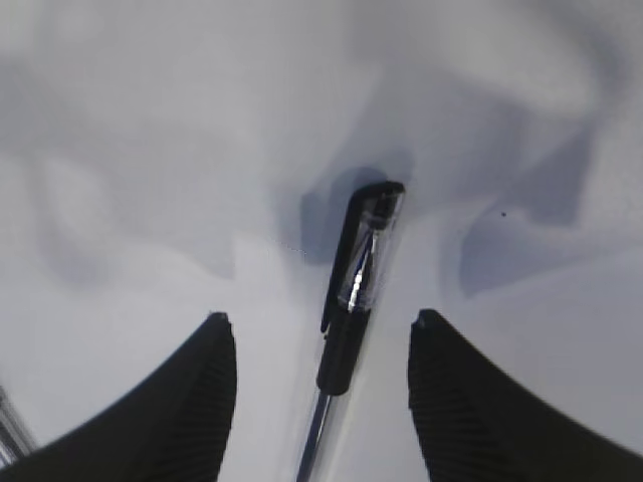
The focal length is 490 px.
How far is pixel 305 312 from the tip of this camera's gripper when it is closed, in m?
0.029

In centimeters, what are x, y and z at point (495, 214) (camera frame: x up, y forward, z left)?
(0.2, 12.5, -4.4)

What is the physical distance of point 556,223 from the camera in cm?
12.3

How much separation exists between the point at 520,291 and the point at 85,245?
0.129 meters

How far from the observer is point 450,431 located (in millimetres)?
88

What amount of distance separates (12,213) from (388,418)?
0.443 ft

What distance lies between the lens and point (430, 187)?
125 millimetres

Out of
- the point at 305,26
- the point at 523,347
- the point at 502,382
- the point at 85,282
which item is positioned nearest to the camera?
the point at 502,382

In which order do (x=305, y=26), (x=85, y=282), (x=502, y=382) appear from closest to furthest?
(x=502, y=382)
(x=305, y=26)
(x=85, y=282)

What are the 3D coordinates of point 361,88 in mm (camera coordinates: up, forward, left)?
(32, 119, -9)

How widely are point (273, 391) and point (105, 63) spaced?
111 millimetres

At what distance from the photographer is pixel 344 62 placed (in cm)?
11.7

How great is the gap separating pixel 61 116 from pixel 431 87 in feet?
0.329

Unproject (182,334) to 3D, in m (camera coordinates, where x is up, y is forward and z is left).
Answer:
(-0.037, 0.162, 0.046)

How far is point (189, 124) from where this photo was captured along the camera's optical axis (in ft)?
0.430

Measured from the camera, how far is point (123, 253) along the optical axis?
153 mm

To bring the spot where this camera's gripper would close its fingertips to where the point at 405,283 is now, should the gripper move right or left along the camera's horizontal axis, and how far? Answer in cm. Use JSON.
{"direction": "right", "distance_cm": 2.4}

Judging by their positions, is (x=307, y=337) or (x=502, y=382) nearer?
(x=502, y=382)

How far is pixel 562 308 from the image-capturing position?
133 millimetres

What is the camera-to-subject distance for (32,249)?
6.26 inches

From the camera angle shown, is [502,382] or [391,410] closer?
[502,382]

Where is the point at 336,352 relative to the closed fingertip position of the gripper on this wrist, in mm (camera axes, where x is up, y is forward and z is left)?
(-13, 23, -5)

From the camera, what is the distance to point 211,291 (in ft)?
0.501

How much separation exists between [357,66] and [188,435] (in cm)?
8.6

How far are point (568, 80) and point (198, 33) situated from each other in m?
0.086

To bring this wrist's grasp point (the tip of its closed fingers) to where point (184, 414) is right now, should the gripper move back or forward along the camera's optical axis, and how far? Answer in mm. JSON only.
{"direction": "back", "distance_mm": 41}

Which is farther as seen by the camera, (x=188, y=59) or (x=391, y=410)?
(x=391, y=410)
